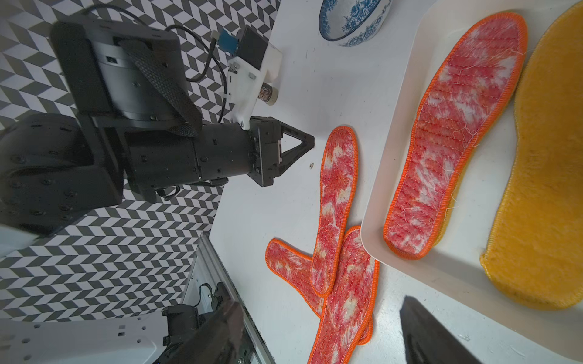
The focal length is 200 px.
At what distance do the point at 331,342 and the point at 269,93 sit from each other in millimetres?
454

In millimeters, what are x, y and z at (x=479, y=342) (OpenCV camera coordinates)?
(162, 132, 188)

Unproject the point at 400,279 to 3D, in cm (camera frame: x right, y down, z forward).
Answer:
(11.4, 10.0, 24.2)

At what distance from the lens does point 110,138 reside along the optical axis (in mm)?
168

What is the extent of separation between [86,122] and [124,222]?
493 millimetres

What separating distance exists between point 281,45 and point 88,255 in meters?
0.674

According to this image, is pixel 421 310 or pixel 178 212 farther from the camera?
pixel 178 212

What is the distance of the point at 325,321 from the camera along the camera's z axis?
11.32 inches

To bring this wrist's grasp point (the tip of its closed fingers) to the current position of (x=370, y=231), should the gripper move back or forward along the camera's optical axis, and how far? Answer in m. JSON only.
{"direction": "forward", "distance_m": 0.152}

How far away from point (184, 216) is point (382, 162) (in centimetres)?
60.0

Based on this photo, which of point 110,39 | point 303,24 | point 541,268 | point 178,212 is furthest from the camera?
point 178,212

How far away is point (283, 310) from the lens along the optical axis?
36.2 cm

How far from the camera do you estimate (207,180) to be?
0.735 feet

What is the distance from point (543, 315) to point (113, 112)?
1.211 feet

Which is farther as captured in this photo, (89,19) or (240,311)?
(89,19)

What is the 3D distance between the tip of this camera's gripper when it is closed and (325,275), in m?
0.210

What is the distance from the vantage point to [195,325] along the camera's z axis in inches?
2.84

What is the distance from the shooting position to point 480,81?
19.7 cm

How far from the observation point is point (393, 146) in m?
0.240

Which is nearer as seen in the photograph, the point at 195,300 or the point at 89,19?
the point at 89,19

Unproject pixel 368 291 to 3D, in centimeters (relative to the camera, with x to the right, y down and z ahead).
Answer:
(7.9, 12.0, 25.6)

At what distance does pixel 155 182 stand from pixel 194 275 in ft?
1.908

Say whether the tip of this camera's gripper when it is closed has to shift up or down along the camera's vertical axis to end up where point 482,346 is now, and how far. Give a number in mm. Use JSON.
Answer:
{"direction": "down", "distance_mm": 84}

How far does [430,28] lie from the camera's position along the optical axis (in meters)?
0.233

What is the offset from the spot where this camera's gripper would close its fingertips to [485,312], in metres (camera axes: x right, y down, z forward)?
(0.147, 0.044, 0.071)

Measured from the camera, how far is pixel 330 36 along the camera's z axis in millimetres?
324

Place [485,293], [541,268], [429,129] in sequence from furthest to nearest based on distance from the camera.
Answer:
[429,129] → [485,293] → [541,268]
